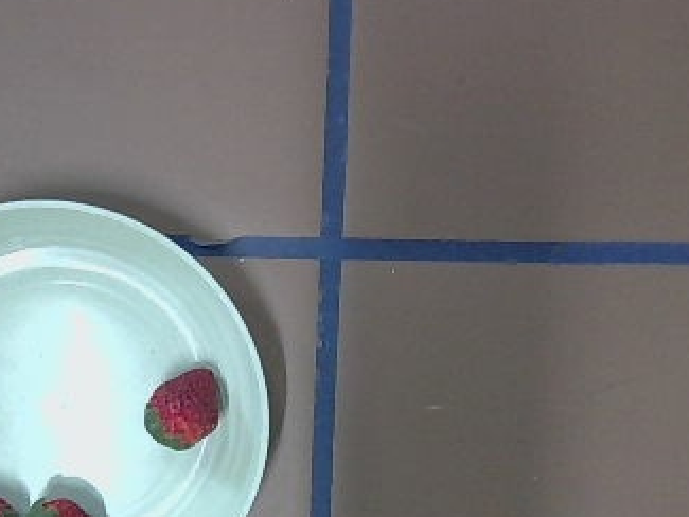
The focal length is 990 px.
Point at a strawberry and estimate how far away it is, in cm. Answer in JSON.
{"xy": [181, 409], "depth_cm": 43.3}
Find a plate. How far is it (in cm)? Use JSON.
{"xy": [11, 346], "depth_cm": 46.2}
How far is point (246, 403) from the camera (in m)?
0.448
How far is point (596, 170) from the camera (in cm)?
43.0
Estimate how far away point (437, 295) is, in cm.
44.6
